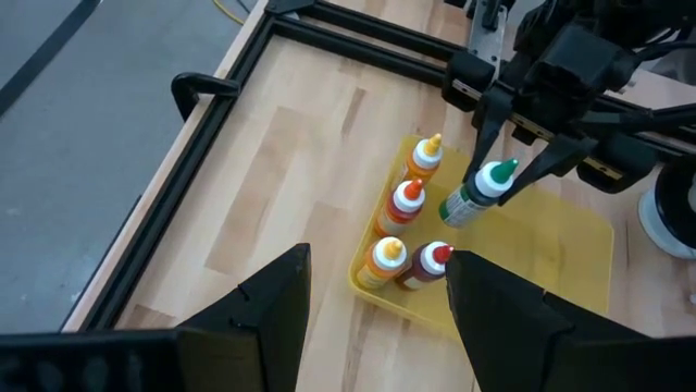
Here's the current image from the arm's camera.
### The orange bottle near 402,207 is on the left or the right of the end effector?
right

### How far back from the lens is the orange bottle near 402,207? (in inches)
13.0

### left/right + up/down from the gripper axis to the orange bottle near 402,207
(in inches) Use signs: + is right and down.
(1.5, 2.5)

